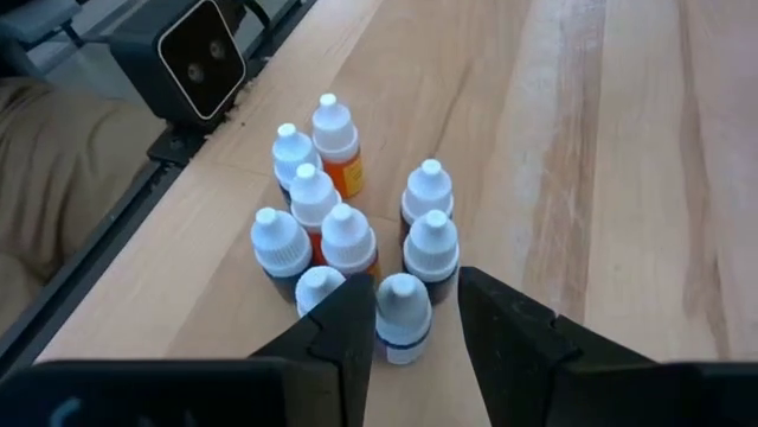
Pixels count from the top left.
Input: I'd like to know the width of the white cap at <282, 249>. (in centimeters) Format: JSON
Output: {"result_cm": 1.6}
Input: i need the depth for the white cap at <282, 249>
(in centimeters) Format: JSON
Output: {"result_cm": 11.7}
Input: How far back from the lens is the small white-capped bottle at <430, 247>? (in centimeters) Format: JSON
Output: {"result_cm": 11.3}
